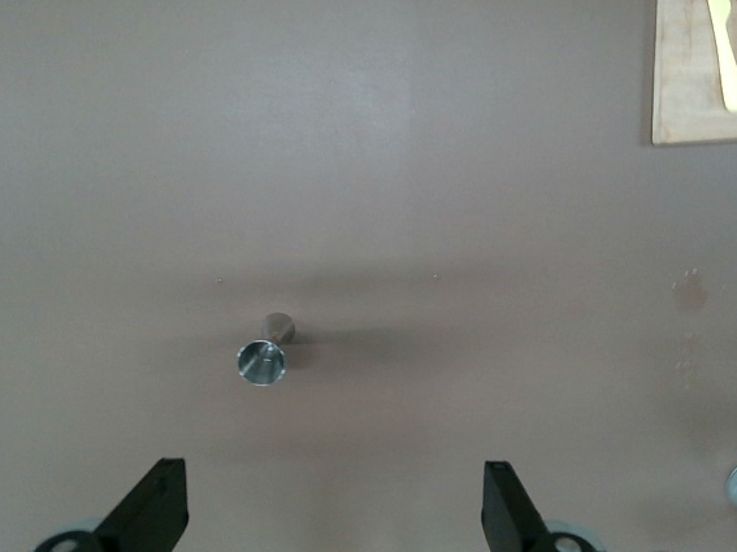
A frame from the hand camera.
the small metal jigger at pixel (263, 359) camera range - 19.9 in
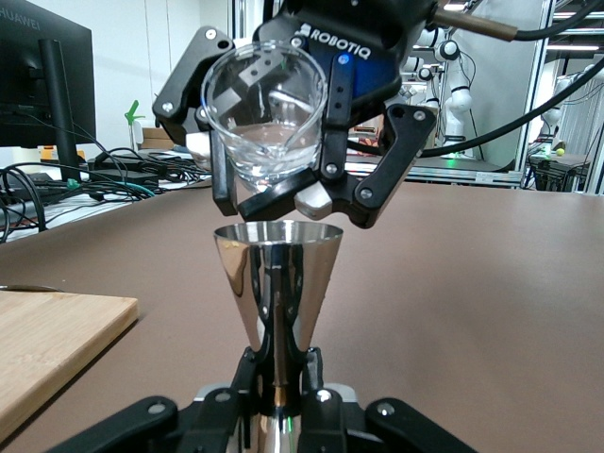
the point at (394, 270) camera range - 18.1 in
